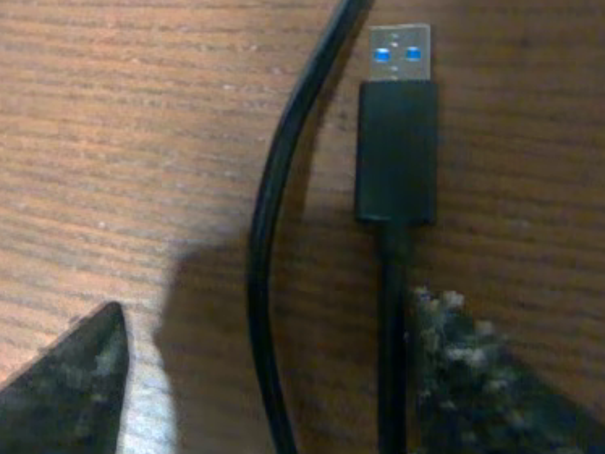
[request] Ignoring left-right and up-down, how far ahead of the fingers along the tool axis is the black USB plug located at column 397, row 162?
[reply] 0.019 metres
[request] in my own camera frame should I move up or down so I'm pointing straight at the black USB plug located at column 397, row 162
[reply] Up
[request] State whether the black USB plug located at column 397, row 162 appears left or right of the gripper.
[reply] Right
